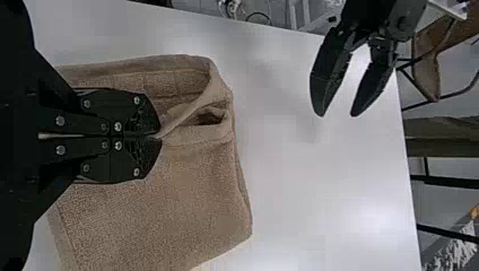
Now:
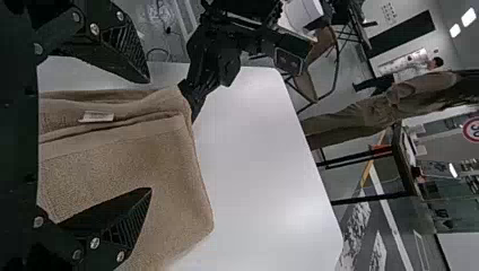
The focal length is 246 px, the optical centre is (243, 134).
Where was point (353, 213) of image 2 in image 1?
[447, 245]
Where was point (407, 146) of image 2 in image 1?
out of view
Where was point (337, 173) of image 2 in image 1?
[439, 193]
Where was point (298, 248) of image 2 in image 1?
out of view
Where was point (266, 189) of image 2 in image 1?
[329, 200]
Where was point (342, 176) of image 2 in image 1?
[446, 198]
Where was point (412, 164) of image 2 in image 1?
out of view
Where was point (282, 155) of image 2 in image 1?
[365, 163]
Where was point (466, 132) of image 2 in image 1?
out of view
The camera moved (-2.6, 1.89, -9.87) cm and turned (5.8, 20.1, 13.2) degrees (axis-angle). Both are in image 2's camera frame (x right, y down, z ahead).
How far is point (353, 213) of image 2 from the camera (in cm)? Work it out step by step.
Match in image 1: (447, 245)
Lens distortion: small
Corrected for the turn = (447, 245) rotated by (-5.8, -20.1, -13.2) degrees = (353, 217)
Disparity in y = 217 − 213 = 4 px, too small to triangulate
Depth by eye ≈ 336.9 cm
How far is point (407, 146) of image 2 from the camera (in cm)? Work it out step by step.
Match in image 1: out of view, so can't triangulate
Depth by eye ≈ 168.2 cm
